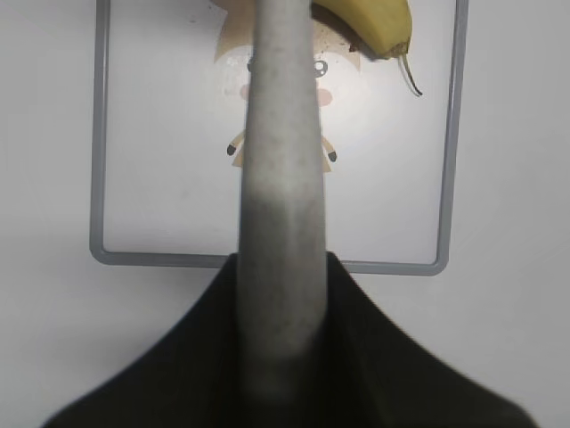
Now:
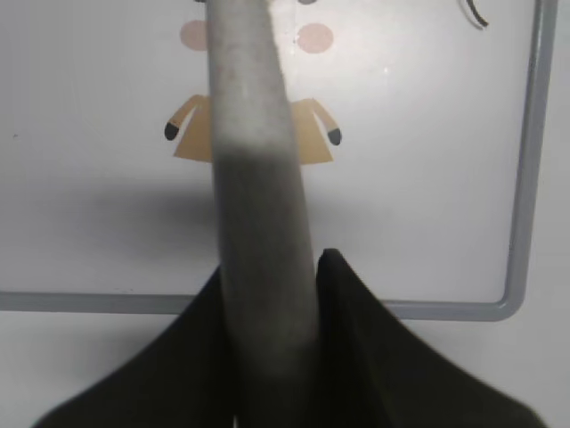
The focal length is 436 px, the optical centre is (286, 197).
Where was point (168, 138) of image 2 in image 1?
[229, 154]
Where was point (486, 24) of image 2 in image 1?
[421, 94]
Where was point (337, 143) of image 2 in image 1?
[334, 160]
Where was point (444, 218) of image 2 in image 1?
[398, 209]
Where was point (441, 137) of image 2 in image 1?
[396, 159]
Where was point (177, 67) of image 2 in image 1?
[237, 111]
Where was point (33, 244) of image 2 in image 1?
[134, 220]
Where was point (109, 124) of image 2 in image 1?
[191, 144]
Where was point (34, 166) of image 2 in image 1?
[140, 169]
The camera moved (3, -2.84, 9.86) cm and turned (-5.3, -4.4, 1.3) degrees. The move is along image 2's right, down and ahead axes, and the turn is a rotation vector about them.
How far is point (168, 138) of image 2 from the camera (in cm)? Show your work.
Same point in image 1: (229, 154)
Lens distortion: small
Corrected for the turn = (229, 154) rotated by (5.3, 4.4, -1.3) degrees = (261, 114)
Shift in x = 261 - 168 = 93 px
Pixels from centre = 261 - 286 = -25 px
Depth = (focal length * move right - pixels from centre * move ahead) / shift = (436 * 3 - (-25) * 9.86) / 93 = (1308 - (-246.5)) / 93 = 1554.5 / 93 = 16.7 cm
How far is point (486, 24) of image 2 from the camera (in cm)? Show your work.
Same point in image 1: (421, 94)
Lens distortion: small
Corrected for the turn = (421, 94) rotated by (5.3, 4.4, -1.3) degrees = (460, 43)
Shift in x = 460 - 486 = -26 px
Pixels from centre = 460 - 286 = 174 px
Depth = (focal length * move right - pixels from centre * move ahead) / shift = (436 * 3 - 174 * 9.86) / (-26) = (1308 - 1715.64) / (-26) = -407.64 / (-26) = 15.7 cm
